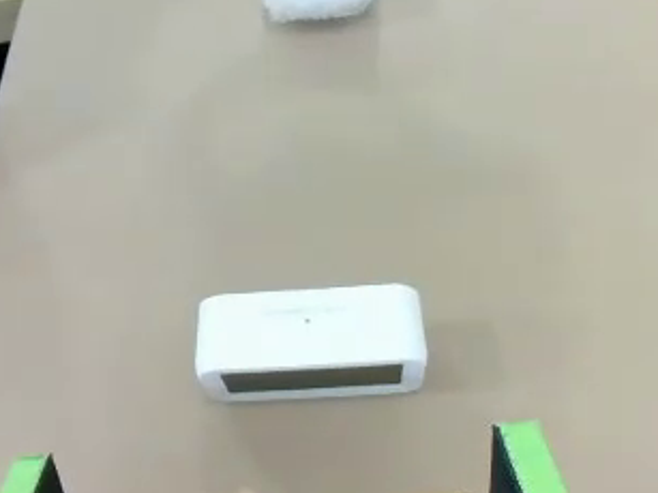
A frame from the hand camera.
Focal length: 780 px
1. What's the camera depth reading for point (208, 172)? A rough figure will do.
58 cm
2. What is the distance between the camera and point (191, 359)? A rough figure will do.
52 cm
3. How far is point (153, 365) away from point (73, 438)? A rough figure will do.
7 cm
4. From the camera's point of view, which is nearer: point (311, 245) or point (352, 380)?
Point (352, 380)
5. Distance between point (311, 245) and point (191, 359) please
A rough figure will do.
12 cm
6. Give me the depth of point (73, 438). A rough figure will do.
50 cm
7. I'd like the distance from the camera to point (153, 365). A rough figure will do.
52 cm
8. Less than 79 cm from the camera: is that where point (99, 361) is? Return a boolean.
True
